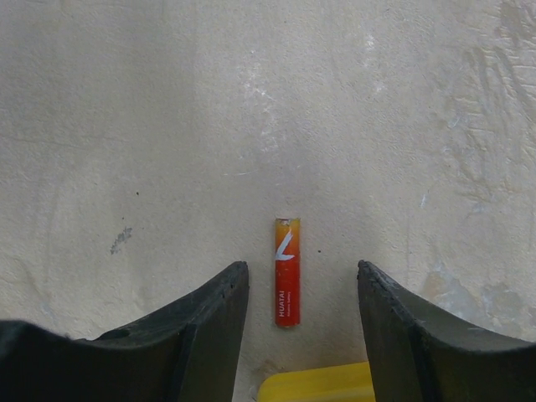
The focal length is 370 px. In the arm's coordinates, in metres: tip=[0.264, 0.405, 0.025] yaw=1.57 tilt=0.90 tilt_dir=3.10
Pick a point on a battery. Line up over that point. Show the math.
Battery: pixel (286, 272)
Where the gripper would land: (301, 270)
Error right in the image ≈ -0.007 m
Error up in the image ≈ -0.001 m
Image right, in the arm's axes = (cos(yaw), sin(yaw)) = (cos(1.57), sin(1.57)) = (0.001, 1.000)
Image up, in the arm's axes = (-sin(yaw), cos(yaw)) = (-1.000, 0.001)
Move = error right × image right + error up × image up = -0.007 × (0.001, 1.000) + (-0.001) × (-1.000, 0.001) = (0.001, -0.007) m
Goal = tip + move = (0.264, 0.405) + (0.001, -0.007) = (0.265, 0.398) m
Length of the move = √(0.001² + (-0.007)²) = 0.007 m
Already lined up (within 0.02 m)? 0.007 < 0.02, so yes
